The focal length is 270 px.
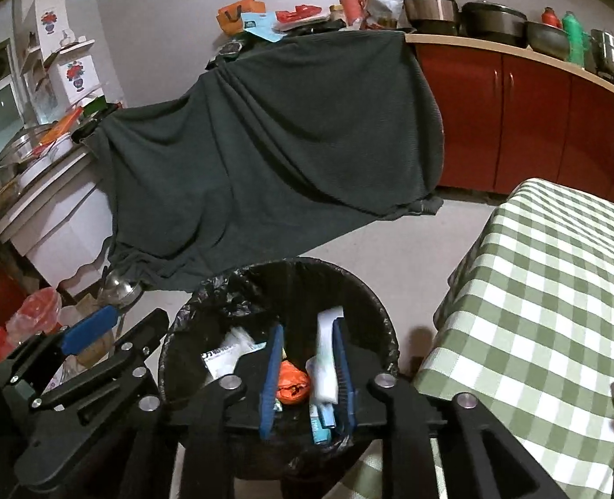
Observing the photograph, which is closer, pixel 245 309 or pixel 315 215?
pixel 245 309

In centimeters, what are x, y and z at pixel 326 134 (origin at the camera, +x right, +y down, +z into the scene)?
(8.6, -51.0, 111.3)

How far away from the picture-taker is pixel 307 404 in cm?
26.1

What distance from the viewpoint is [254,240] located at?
1211 mm

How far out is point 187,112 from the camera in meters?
1.180

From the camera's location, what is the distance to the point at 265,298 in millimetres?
306

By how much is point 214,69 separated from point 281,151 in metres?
0.593

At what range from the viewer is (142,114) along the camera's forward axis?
1053 millimetres

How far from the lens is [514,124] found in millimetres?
768

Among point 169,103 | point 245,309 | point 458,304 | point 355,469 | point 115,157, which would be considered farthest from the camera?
point 169,103

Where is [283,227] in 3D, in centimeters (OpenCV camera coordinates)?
(-10.9, -10.4, 124.4)

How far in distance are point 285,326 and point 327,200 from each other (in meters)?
1.021

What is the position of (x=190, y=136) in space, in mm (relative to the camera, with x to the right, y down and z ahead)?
(-595, -586, 1210)

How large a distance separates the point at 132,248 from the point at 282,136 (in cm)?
89.7

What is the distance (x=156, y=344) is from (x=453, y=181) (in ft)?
4.216

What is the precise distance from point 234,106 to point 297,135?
354 millimetres

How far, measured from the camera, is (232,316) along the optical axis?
0.292 metres

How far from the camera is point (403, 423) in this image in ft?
0.192

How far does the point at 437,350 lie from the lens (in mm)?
124

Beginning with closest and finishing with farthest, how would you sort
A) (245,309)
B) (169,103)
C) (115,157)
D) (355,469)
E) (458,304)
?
(355,469), (458,304), (245,309), (115,157), (169,103)

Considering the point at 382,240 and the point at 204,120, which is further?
the point at 204,120

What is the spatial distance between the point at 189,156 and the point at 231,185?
0.280 m

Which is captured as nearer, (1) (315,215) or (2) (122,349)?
(2) (122,349)
